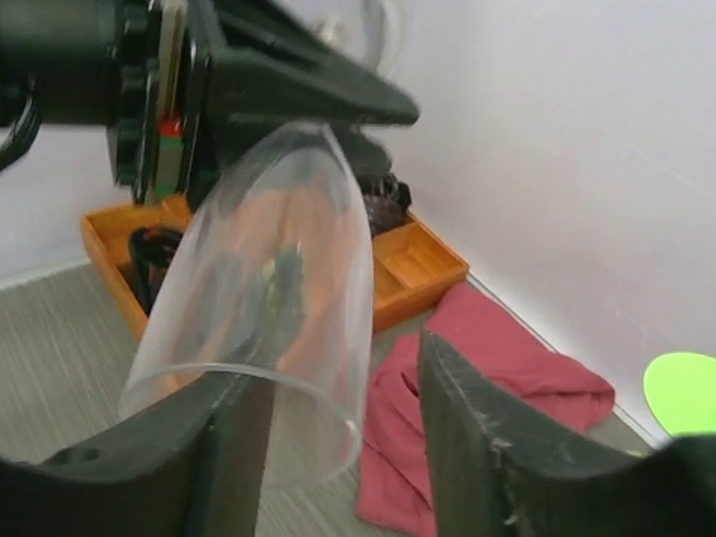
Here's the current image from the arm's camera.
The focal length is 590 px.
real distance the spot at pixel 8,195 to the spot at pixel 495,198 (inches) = 21
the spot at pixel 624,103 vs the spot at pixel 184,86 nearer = spot at pixel 184,86
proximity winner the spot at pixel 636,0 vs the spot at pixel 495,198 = spot at pixel 636,0
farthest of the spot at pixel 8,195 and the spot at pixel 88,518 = spot at pixel 8,195
